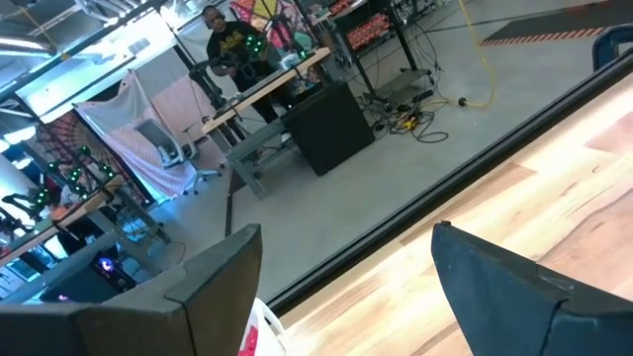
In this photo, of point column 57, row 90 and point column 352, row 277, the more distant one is point column 57, row 90.
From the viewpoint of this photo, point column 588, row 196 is 31cm away.
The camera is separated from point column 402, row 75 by 348cm.
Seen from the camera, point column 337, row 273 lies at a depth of 39cm.
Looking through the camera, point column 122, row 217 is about 339cm away.
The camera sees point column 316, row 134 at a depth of 267cm.
